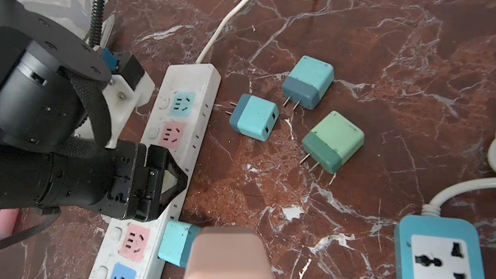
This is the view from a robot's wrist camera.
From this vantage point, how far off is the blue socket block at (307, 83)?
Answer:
30.9 centimetres.
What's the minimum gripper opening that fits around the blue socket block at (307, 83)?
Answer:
4.5 centimetres.
